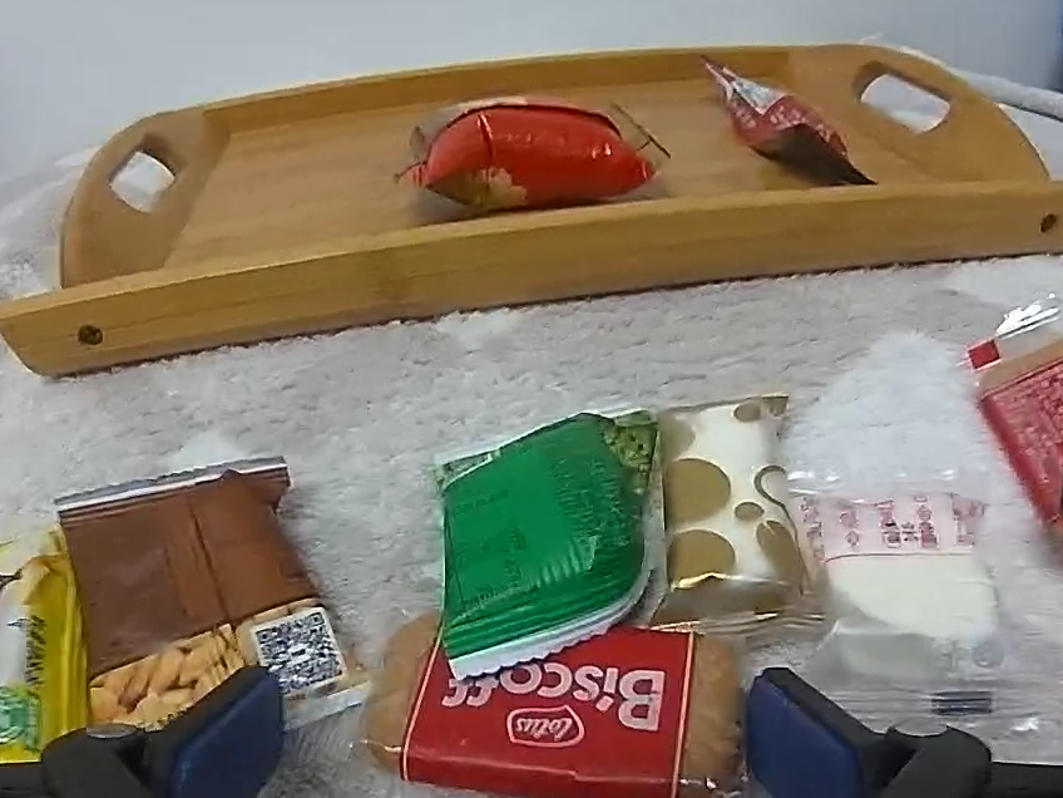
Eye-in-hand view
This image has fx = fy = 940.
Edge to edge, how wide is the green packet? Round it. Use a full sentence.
A gripper closing on the green packet needs an opening of about 4 centimeters.

